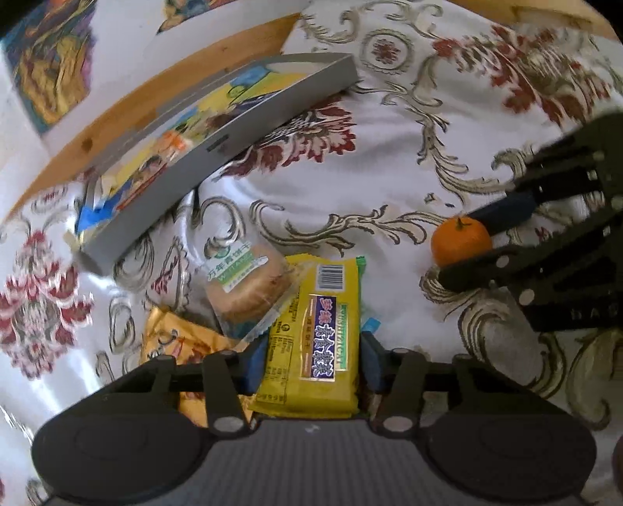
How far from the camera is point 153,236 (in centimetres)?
25.5

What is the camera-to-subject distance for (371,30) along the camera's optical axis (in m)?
0.26

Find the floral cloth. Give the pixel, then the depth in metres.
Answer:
(389, 175), 0.219 metres

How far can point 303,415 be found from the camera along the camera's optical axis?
12.7 cm

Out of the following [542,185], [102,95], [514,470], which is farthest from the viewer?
[102,95]

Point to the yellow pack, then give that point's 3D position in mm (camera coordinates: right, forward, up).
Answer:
[311, 338], at (-1, 147, -36)

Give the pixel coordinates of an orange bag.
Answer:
[175,343]

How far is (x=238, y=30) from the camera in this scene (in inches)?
16.14

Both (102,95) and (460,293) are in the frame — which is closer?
(460,293)

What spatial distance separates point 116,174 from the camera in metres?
0.36

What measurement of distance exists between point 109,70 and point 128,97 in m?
0.11

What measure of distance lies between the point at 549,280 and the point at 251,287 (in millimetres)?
140

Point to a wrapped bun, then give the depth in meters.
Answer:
(247, 286), 0.150 meters

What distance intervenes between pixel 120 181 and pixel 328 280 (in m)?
0.38

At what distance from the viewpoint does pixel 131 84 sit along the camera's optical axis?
1.208 ft

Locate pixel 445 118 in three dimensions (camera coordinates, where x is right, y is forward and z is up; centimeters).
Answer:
(12.3, 22.4, 14.2)

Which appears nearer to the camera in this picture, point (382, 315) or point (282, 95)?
point (382, 315)

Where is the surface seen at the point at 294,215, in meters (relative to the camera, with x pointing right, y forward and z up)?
(-0.014, 0.207, 0.040)

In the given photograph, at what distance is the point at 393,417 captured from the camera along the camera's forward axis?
0.06 m

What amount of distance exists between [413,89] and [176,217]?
0.28 m

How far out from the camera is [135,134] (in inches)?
14.72
